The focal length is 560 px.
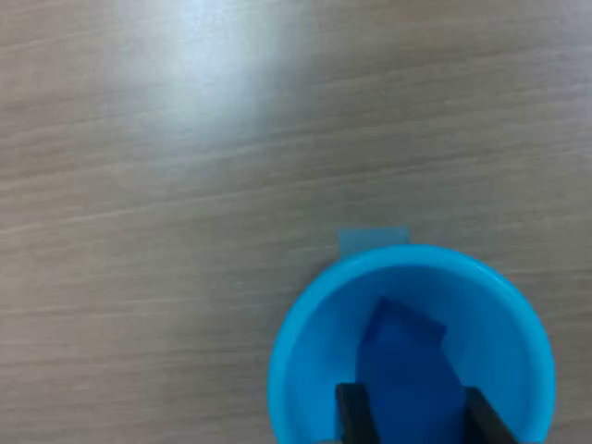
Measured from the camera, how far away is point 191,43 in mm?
265

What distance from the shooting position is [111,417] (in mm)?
277

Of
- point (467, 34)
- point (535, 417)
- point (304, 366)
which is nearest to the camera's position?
point (535, 417)

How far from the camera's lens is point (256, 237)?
270 mm

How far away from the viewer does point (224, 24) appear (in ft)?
0.867

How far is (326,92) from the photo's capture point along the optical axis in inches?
10.46

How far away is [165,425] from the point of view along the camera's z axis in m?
0.276

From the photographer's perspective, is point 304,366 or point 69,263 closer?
point 304,366

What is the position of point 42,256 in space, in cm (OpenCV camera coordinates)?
(-12.1, 1.6, 27.3)

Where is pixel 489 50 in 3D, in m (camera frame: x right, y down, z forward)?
(0.090, -0.080, 0.264)

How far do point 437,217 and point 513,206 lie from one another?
0.036m

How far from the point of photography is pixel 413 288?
26.3 cm

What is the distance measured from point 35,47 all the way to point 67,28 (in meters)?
0.017

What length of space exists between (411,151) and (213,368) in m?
0.141

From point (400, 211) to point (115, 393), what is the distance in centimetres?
16.3

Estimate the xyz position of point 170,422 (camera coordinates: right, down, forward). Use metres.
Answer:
(-0.060, 0.096, 0.276)

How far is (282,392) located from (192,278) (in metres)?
0.091

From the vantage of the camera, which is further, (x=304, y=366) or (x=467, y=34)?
(x=467, y=34)

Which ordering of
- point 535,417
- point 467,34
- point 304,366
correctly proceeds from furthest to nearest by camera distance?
point 467,34
point 304,366
point 535,417

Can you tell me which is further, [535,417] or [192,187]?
[192,187]

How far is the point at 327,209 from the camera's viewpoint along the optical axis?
269 millimetres

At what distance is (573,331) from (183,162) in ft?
0.661

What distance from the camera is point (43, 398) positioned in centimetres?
27.7
